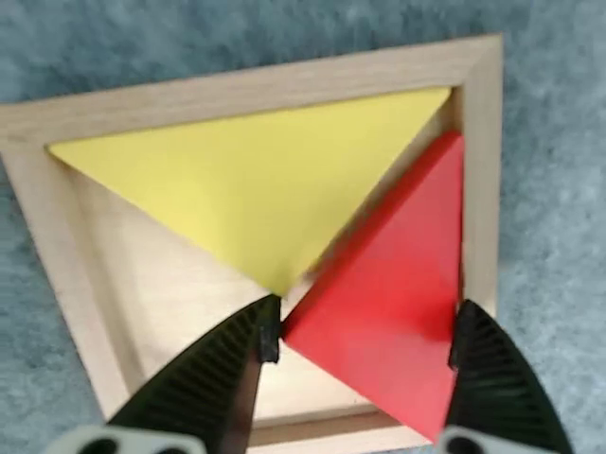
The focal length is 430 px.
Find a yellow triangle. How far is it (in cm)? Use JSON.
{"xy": [261, 186], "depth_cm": 10.7}
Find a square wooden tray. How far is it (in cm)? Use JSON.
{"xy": [139, 292], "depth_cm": 12.5}
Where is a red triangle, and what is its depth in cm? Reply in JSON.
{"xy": [373, 322], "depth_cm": 11.6}
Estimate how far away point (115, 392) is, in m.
0.13
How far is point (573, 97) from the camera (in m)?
0.11
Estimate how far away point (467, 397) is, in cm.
8.5
